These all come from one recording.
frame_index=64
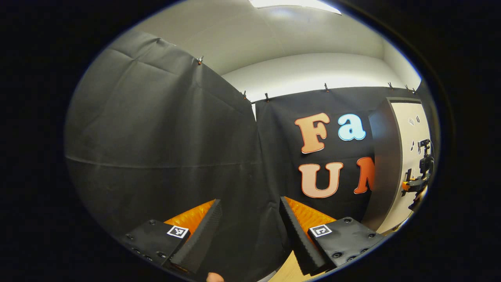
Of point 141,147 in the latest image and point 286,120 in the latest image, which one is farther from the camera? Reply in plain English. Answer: Farther: point 286,120 in the latest image
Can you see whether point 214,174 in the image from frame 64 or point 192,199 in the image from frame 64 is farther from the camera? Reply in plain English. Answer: It would be point 214,174 in the image from frame 64.
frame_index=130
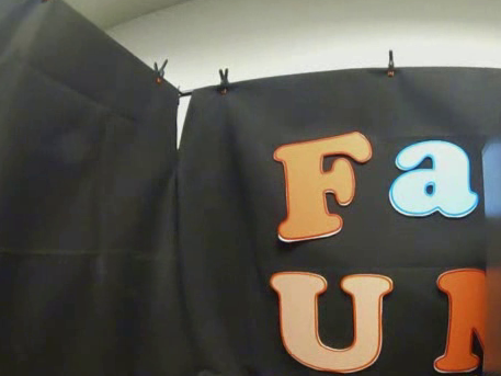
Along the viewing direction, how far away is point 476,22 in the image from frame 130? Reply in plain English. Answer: About 144.2 cm from the camera.
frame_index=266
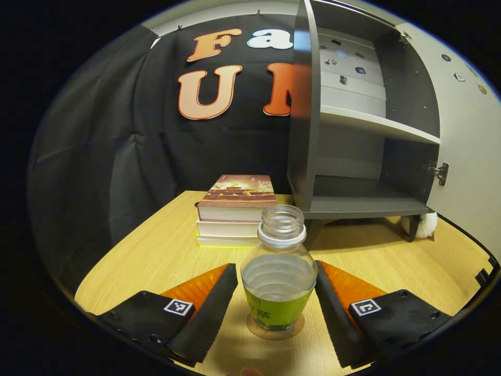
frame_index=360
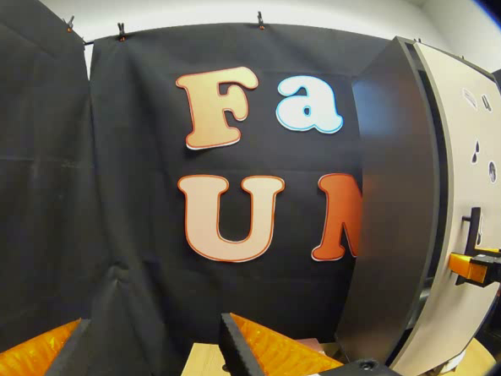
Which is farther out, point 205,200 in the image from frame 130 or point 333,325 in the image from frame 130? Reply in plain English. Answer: Looks like point 205,200 in the image from frame 130.
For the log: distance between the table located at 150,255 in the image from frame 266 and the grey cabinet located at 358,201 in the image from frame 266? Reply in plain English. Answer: They're about 51.8 cm apart.
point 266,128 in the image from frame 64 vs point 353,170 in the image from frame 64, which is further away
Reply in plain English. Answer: Point 266,128 in the image from frame 64.
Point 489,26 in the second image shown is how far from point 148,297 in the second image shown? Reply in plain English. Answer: Around 207.8 cm, point to point.
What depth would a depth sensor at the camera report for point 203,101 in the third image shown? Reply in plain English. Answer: 65.9 cm.
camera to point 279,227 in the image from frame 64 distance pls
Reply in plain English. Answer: Depth: 80.7 cm.
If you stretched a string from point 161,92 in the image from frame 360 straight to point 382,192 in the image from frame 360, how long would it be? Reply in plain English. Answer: Roughly 80.4 cm in a straight line.
